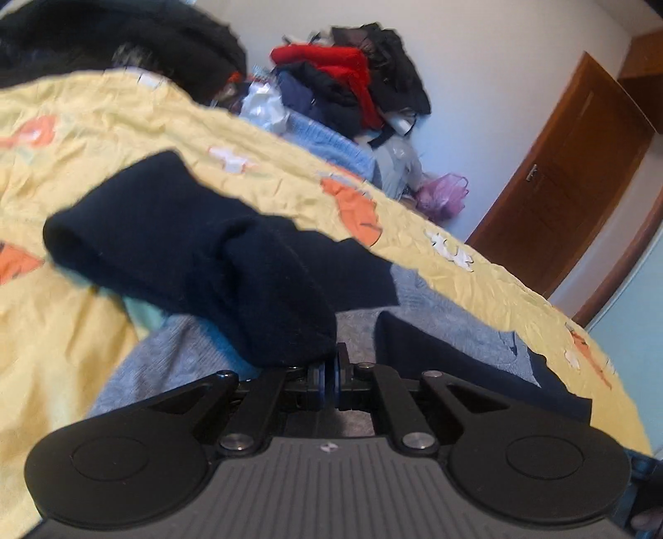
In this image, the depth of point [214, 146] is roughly 12.9in.
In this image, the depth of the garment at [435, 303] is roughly 11.6in.
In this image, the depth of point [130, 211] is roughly 6.3in.
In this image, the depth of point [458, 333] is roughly 10.6in.
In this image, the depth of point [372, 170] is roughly 27.4in.
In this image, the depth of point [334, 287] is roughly 8.8in.
